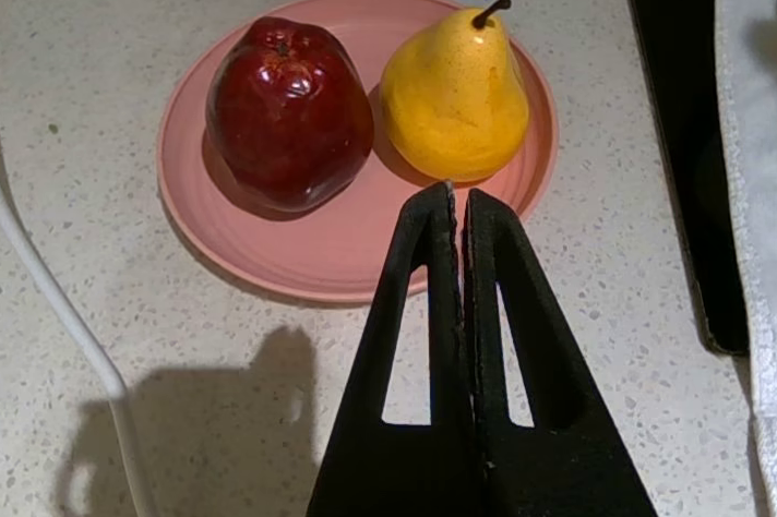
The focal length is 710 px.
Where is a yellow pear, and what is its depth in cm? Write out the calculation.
Pixel: (453, 85)
Opposite edges: (382, 107), (522, 82)
Size in the image = √((522 - 382)² + (107 - 82)²) = 142 px
Real size ≈ 6.3 cm
Depth = focal length · real size / size in the image = 710 · 6.3 / 142 = 31.5 cm
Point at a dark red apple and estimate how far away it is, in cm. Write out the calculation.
Pixel: (288, 121)
Opposite edges: (240, 39), (339, 190)
Size in the image = √((339 - 240)² + (190 - 39)²) = 181 px
Real size ≈ 7.7 cm
Depth = focal length · real size / size in the image = 710 · 7.7 / 181 = 30.2 cm
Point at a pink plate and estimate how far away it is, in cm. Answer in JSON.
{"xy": [308, 257], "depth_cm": 32.8}
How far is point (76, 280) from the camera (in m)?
0.333
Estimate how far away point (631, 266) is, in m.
0.327
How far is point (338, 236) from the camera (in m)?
0.332
